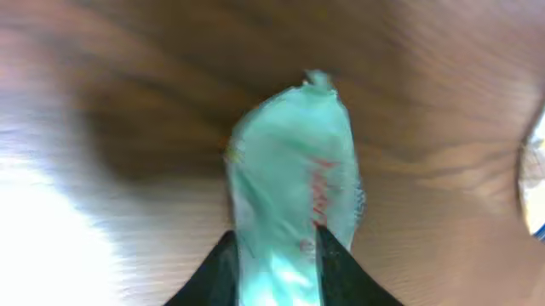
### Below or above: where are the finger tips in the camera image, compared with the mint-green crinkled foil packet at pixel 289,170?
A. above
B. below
B

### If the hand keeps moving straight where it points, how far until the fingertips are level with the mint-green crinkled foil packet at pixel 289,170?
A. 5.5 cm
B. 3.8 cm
B

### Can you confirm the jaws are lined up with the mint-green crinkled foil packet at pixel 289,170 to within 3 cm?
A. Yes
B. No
A

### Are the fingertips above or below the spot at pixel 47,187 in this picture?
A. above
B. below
B

